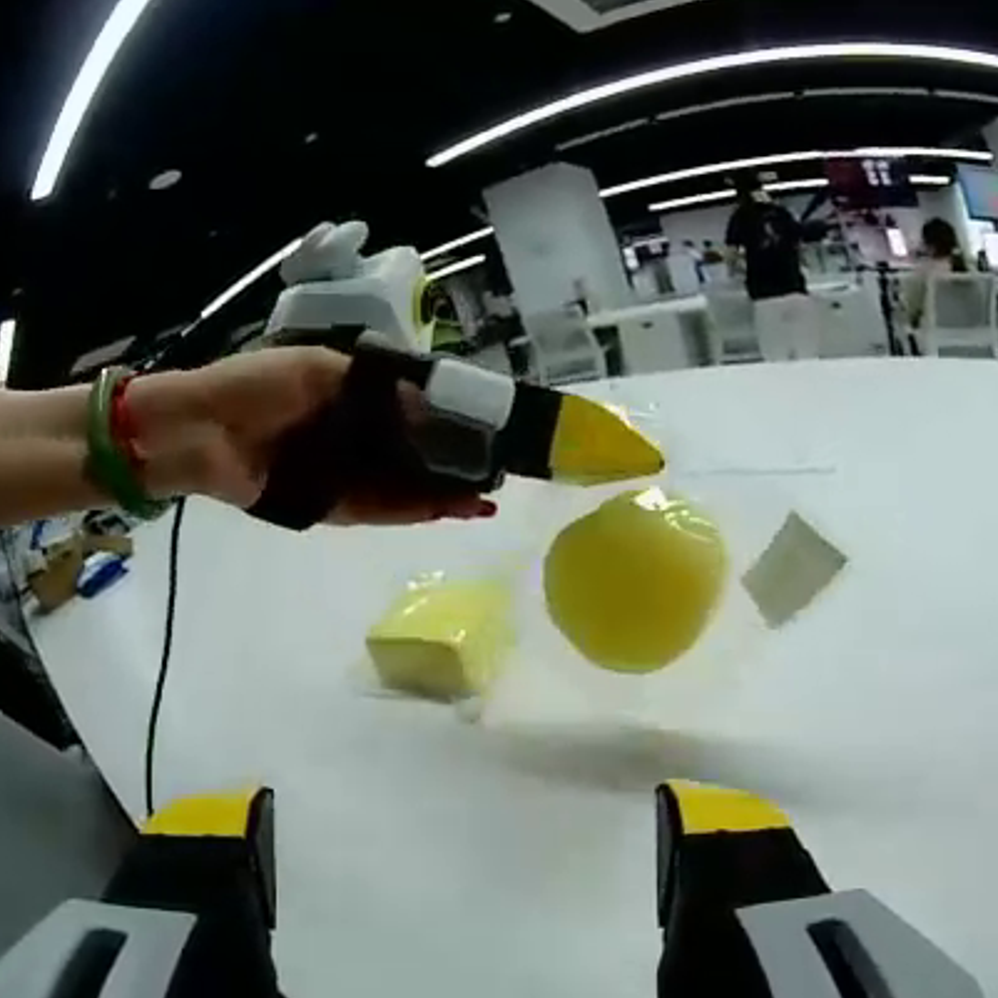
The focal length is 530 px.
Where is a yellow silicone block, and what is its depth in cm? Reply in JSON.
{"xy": [441, 643], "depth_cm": 32.4}
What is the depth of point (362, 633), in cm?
45.2
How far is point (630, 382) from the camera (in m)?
1.064
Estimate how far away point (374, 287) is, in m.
0.204
